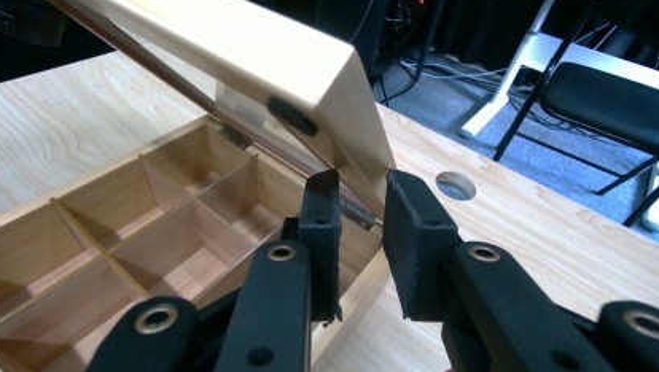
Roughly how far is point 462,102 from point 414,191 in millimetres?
1884

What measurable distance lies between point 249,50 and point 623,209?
1737 millimetres

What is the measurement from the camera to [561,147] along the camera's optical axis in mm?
1613

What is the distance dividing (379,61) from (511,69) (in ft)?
2.026

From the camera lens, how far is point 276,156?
0.303m

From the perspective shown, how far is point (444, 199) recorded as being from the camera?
0.405 meters

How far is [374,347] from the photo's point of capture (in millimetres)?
277

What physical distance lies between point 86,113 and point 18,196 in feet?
0.472

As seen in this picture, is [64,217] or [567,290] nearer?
[64,217]

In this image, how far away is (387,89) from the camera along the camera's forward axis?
71.18 inches

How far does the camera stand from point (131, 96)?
0.474 meters

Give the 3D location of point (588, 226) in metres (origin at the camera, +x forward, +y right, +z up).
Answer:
(0.401, 0.301, -0.047)

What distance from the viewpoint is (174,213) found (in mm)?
258

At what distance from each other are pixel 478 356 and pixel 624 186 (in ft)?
6.027

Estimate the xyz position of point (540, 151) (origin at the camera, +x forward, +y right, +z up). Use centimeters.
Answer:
(155.1, 94.8, 15.4)

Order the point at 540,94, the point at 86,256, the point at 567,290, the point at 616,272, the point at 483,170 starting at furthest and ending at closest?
1. the point at 540,94
2. the point at 483,170
3. the point at 616,272
4. the point at 567,290
5. the point at 86,256

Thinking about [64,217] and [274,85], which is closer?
[274,85]

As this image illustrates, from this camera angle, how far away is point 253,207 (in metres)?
0.350

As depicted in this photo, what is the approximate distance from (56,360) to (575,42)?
7.042 ft

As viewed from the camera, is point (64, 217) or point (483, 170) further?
point (483, 170)

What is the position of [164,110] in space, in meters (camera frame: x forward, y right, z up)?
(0.460, -0.221, 0.101)

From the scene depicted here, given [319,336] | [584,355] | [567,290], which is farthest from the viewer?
[567,290]

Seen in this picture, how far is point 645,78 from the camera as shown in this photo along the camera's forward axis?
134.2 cm
